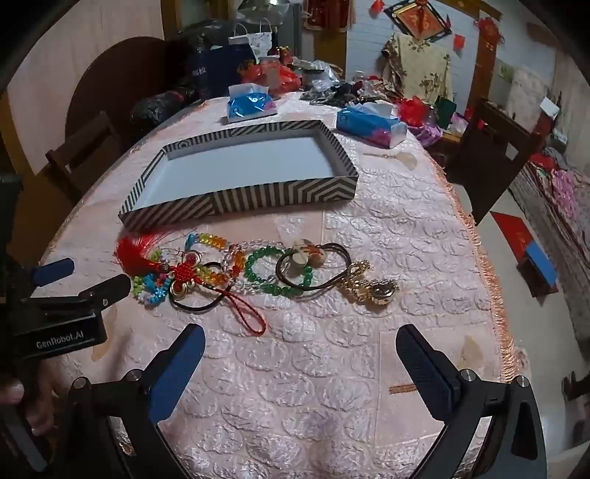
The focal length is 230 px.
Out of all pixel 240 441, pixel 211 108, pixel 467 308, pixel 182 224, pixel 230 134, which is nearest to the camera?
pixel 240 441

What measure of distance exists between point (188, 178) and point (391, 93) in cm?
266.4

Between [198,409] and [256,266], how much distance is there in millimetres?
145

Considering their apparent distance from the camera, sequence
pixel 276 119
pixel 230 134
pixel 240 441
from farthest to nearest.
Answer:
pixel 276 119 → pixel 230 134 → pixel 240 441

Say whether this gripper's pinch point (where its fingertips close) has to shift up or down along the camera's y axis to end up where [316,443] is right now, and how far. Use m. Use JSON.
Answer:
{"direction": "down", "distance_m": 0.098}

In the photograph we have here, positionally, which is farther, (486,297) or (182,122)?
(182,122)

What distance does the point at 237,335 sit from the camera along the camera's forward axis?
0.18m

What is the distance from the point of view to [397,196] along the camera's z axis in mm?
293

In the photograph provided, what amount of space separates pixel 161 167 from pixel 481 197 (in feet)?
3.10

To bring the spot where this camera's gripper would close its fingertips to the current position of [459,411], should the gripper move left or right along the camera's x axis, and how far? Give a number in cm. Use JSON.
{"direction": "right", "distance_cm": 5.0}

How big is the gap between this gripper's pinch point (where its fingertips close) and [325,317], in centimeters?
6.8

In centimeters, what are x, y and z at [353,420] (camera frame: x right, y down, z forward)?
(4.3, 12.1, 13.8)

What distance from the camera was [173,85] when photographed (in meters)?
0.93

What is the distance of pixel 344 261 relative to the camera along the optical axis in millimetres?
228

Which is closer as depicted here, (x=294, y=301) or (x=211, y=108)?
(x=294, y=301)

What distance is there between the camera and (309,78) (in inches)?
25.62

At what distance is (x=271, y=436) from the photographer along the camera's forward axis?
5.13 inches

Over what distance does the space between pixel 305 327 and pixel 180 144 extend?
1.408ft

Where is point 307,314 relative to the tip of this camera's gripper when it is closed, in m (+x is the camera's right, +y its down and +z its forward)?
(0.008, 0.010, 0.064)

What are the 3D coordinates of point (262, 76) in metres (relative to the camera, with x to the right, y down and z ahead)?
(-0.125, -0.665, 0.611)

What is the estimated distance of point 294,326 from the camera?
18.6cm

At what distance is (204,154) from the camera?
1.258 ft

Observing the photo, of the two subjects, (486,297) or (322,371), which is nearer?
(322,371)

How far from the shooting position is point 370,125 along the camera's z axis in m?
0.38

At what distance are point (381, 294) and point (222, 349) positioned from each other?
0.15 meters

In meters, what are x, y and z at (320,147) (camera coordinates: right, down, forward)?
(0.042, -0.208, 0.376)

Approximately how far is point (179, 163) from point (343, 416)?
47.1 cm
